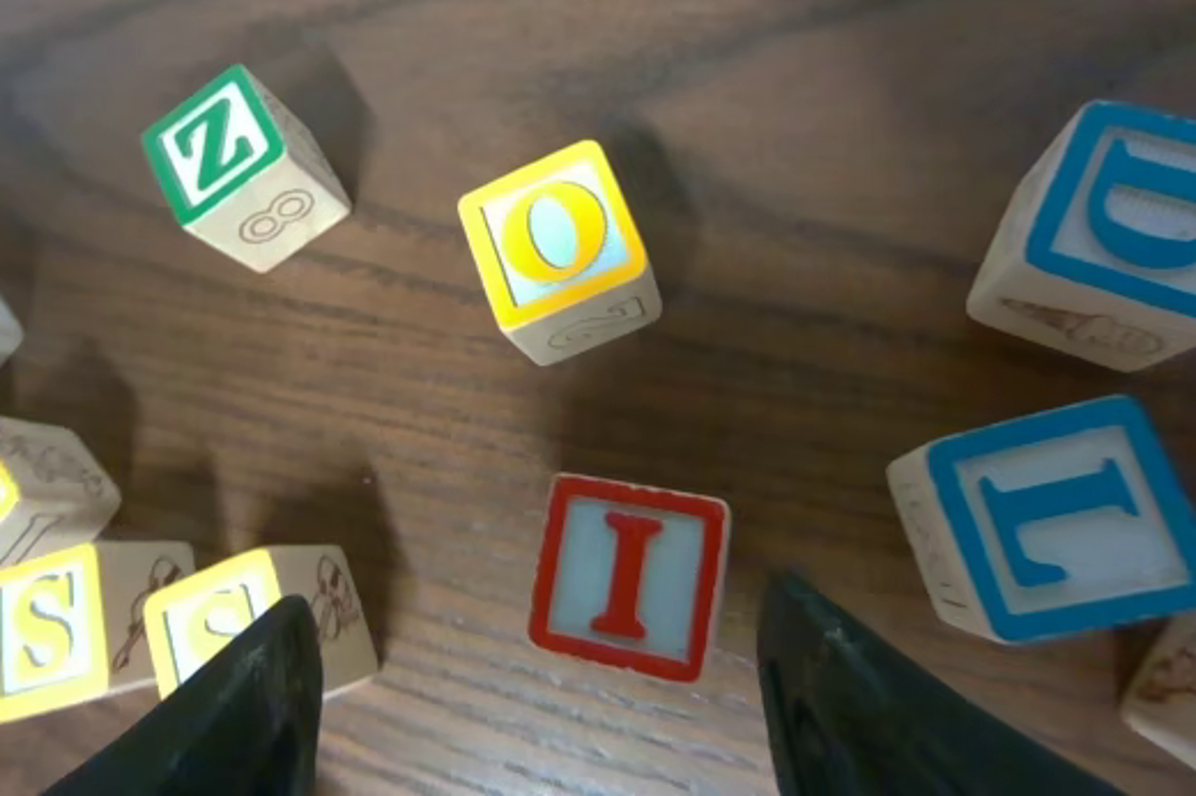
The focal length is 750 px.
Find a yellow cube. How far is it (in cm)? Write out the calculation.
Pixel: (67, 656)
Endpoints: (69, 550), (106, 692)
Size in the image = sqrt((106 - 69)^2 + (692 - 550)^2) = 147 px
Actual size: about 3.0 cm
Depth = focal length * actual size / size in the image = 750 * 3.0 / 147 = 15.3 cm
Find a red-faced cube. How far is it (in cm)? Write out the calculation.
Pixel: (629, 578)
Endpoints: (538, 562), (717, 594)
Size in the image = sqrt((717 - 538)^2 + (594 - 562)^2) = 182 px
Actual size: about 2.9 cm
Depth = focal length * actual size / size in the image = 750 * 2.9 / 182 = 12.0 cm
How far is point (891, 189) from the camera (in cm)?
15.2
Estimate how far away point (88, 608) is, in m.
0.148
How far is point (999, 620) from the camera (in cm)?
10.6
